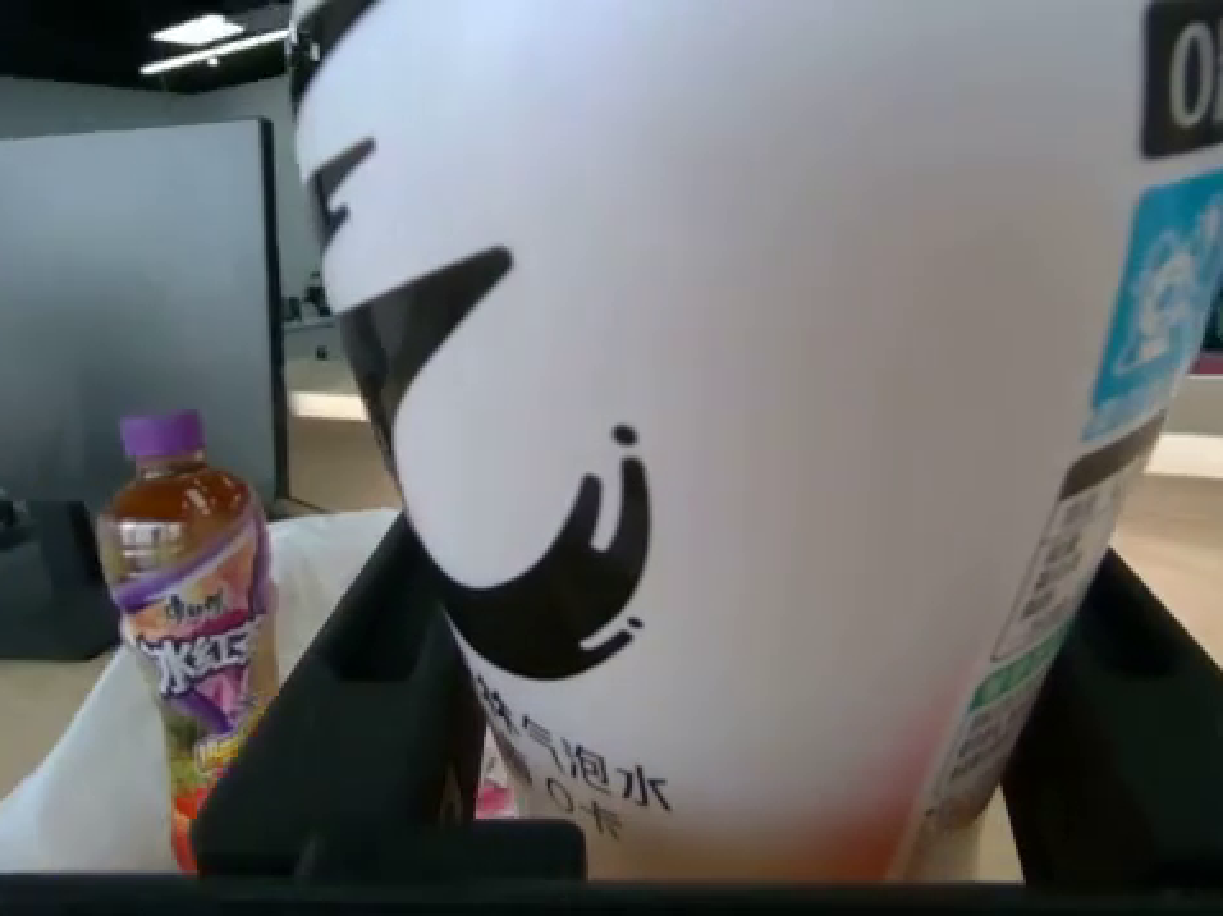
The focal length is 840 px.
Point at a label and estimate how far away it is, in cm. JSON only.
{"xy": [1188, 213], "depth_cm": 5.1}
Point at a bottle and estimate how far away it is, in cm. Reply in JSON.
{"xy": [182, 523], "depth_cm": 35.7}
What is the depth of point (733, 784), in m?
0.069
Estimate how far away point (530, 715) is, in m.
0.072
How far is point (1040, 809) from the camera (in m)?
0.085
